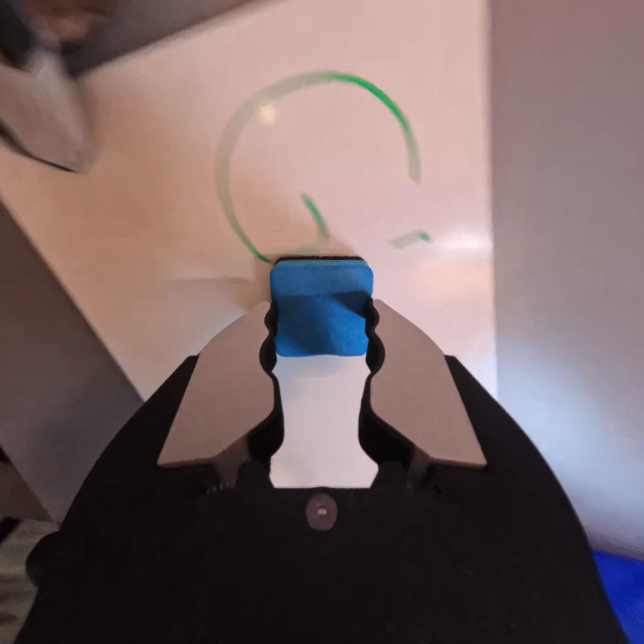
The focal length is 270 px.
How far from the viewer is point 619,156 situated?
0.434 feet

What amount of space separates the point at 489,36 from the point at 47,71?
0.162 meters

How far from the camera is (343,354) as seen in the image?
5.70 inches

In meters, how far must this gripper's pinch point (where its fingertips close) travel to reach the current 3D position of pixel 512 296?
0.114

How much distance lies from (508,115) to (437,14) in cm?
5.1

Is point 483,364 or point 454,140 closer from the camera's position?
point 454,140

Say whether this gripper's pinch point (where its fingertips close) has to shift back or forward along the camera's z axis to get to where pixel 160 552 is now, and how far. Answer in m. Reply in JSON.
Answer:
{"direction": "back", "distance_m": 0.100}

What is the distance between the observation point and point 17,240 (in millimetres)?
139

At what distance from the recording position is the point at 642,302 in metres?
0.164

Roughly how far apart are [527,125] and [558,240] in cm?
6.2

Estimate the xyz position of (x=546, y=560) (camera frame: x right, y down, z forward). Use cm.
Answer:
(3.9, 4.1, 4.7)

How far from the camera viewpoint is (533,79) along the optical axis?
4.71 inches

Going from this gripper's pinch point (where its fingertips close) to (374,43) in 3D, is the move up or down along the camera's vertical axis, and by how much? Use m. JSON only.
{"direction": "up", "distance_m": 0.108}

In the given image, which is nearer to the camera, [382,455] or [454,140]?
[382,455]

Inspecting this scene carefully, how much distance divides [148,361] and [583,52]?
0.876ft

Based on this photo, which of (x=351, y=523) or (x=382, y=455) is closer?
(x=351, y=523)

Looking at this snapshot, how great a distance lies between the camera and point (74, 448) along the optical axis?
0.196 metres

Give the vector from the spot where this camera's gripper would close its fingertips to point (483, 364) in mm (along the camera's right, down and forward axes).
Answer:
(106, 36, 33)

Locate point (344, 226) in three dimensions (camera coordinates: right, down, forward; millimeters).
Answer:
(12, -50, 141)

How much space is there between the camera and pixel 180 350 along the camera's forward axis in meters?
0.167

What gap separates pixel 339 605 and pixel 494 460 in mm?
44

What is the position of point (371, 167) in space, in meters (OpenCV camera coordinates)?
(0.024, -0.075, 0.131)

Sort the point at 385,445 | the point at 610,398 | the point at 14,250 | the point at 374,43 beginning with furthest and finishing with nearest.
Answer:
1. the point at 610,398
2. the point at 14,250
3. the point at 374,43
4. the point at 385,445

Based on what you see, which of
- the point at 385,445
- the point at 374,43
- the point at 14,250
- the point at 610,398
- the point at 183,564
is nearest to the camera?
the point at 183,564

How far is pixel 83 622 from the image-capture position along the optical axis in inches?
1.50

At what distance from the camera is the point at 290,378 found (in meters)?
0.178

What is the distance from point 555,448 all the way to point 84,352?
0.341 metres
